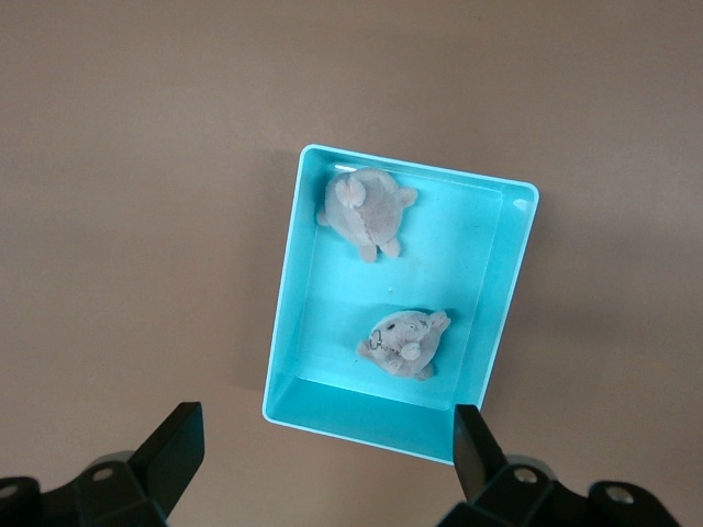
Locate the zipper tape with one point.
Zipper tape not visible.
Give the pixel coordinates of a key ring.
Not in this picture.
Under 220 millimetres from the camera, the blue container at (288,298)?
No.
Compared with point (377,170), is point (147,486) closer to the camera?
Yes.
